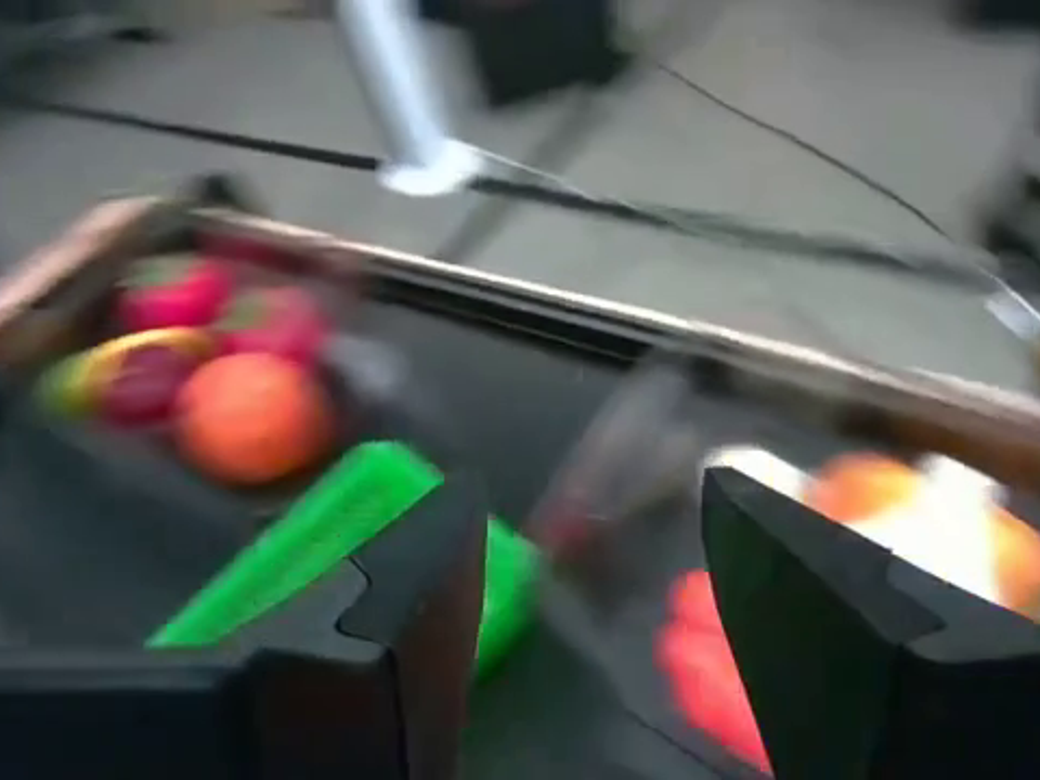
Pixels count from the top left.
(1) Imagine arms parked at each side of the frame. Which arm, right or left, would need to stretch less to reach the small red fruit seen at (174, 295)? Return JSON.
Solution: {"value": "left"}
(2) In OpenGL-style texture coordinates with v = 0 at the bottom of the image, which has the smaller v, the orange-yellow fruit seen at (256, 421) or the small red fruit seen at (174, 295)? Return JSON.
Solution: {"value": "the orange-yellow fruit"}
